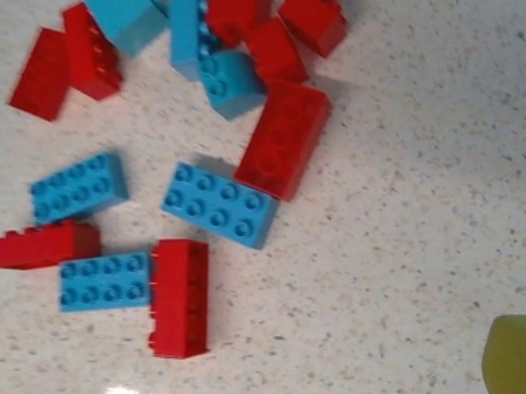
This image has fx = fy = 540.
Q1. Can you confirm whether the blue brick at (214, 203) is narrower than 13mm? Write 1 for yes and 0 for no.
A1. 0

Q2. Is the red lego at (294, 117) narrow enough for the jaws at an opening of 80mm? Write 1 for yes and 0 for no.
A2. 1

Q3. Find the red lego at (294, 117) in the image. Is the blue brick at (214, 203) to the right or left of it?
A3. Left

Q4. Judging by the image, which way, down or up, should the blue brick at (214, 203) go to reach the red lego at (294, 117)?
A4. Up

